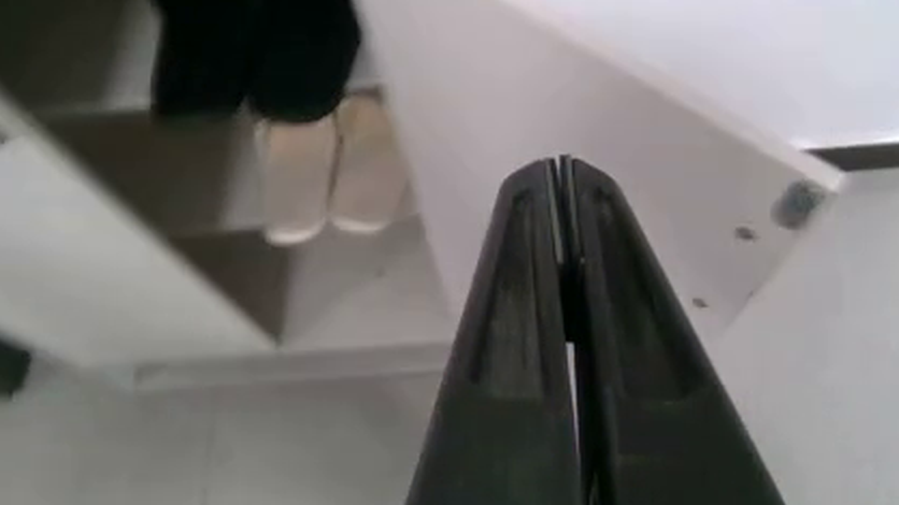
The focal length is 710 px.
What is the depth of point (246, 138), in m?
0.907
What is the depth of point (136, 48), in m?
0.615
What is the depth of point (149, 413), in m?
1.170
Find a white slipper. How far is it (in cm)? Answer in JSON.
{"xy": [293, 147], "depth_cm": 88.5}
